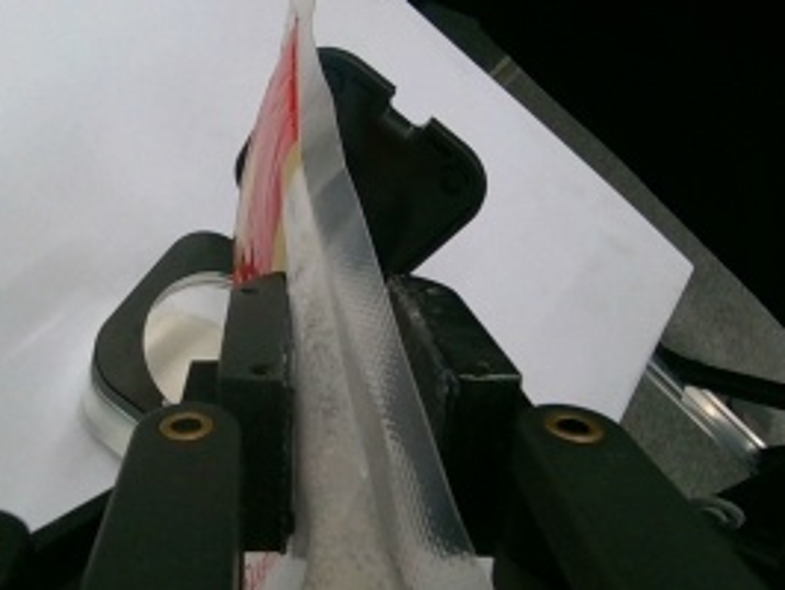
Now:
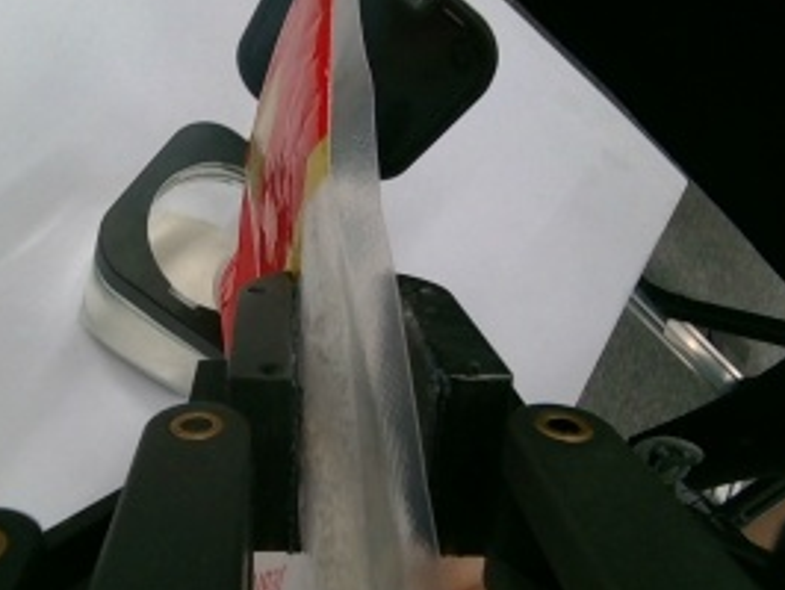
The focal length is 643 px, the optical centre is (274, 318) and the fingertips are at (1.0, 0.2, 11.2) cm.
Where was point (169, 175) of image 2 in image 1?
[168, 284]
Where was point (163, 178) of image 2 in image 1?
[162, 287]
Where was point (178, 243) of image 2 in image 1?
[175, 347]
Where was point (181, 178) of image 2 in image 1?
[180, 286]
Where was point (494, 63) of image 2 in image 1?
[483, 190]
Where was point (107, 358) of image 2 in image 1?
[105, 457]
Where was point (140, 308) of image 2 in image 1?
[133, 419]
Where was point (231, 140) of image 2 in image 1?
[227, 247]
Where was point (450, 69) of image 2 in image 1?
[441, 191]
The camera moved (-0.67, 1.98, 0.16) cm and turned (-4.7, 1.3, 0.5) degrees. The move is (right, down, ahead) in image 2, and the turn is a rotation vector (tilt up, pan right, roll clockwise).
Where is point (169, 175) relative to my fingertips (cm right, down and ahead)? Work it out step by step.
In image 1: (168, 284)
Lens distortion: small
Corrected for the turn = (168, 284) rotated by (4.7, -1.3, -0.5) degrees = (152, 232)
Shift in y = 232 - 175 = 57 px
Pixels from centre = 232 - 318 = -86 px
Depth = (focal length * move down - pixels from centre * move ahead) / shift = (643 * 1.98 - (-86) * 0.16) / 57 = (1273.14 - (-13.76)) / 57 = 1286.9 / 57 = 22.6 cm
Right of the camera = (x - centre x) * depth / focal length = (169 - 274) * 22.6 / 643 = -3.7 cm
Down from the camera = (y - centre y) * depth / focal length = (175 - 318) * 22.6 / 643 = -5.0 cm
Offset = (right, down, depth) - fingertips = (-3.7, -5.0, 22.6) - (1.0, 0.2, 11.2) = (-4.7, -5.2, 11.4) cm
Between the fingers? no
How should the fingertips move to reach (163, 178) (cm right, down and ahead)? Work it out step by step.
In image 1: (162, 287)
Lens distortion: small
Corrected for the turn = (162, 287) rotated by (4.7, -1.3, -0.5) degrees = (146, 235)
Shift in y = 235 - 178 = 57 px
Pixels from centre = 235 - 318 = -83 px
Depth = (focal length * move down - pixels from centre * move ahead) / shift = (643 * 1.98 - (-83) * 0.16) / 57 = (1273.14 - (-13.28)) / 57 = 1286.42 / 57 = 22.6 cm
Right of the camera = (x - centre x) * depth / focal length = (163 - 274) * 22.6 / 643 = -3.9 cm
Down from the camera = (y - centre y) * depth / focal length = (178 - 318) * 22.6 / 643 = -4.9 cm
Offset = (right, down, depth) - fingertips = (-3.9, -4.9, 22.6) - (1.0, 0.2, 11.2) = (-4.9, -5.1, 11.4) cm
Between the fingers? no
